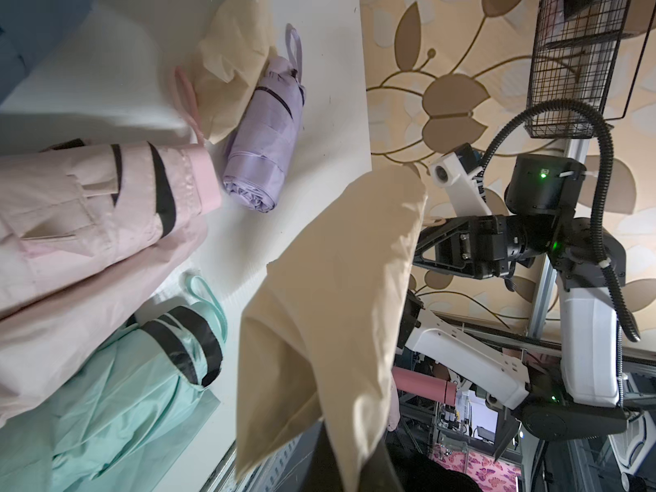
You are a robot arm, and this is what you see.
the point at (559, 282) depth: 33.4 cm
